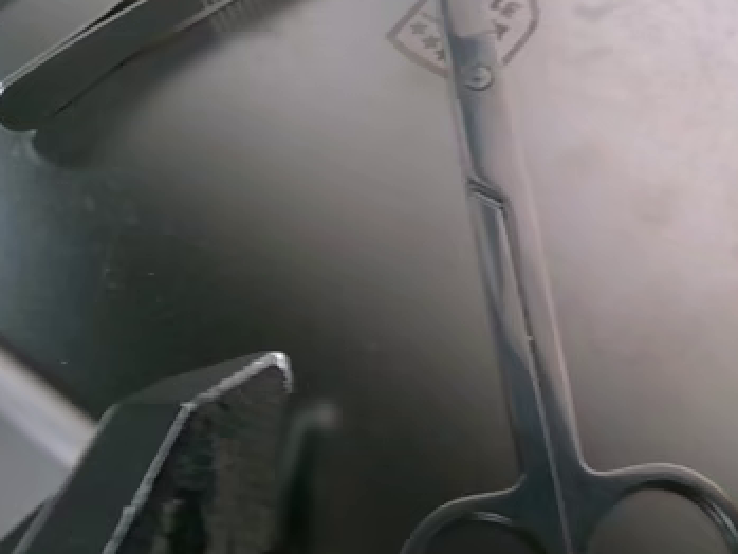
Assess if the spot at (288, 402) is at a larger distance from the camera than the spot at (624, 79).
No
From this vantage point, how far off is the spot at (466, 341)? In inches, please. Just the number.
4.4
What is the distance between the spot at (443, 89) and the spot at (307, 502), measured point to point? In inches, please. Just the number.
2.7
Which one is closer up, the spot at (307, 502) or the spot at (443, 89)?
spot at (307, 502)
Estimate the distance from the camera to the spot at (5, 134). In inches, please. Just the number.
5.3
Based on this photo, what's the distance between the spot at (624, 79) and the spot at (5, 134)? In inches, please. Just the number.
3.8
